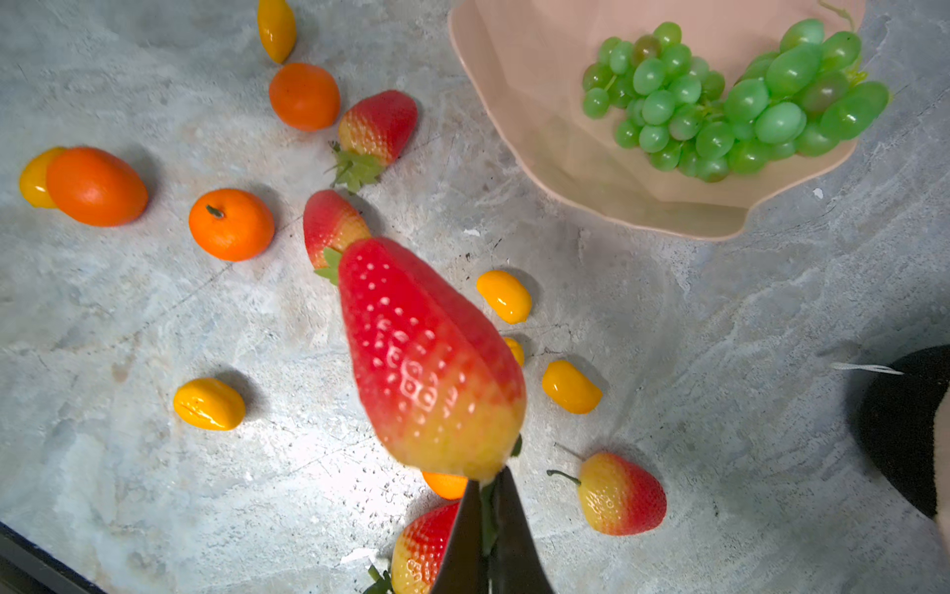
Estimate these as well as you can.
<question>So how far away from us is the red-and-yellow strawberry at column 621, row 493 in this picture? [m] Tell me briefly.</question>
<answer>Roughly 0.197 meters from the viewpoint.</answer>
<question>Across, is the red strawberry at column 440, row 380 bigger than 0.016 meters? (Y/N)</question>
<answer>Y.</answer>
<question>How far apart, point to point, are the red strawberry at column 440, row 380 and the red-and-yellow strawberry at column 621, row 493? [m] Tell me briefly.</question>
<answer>Close to 0.179 meters.</answer>
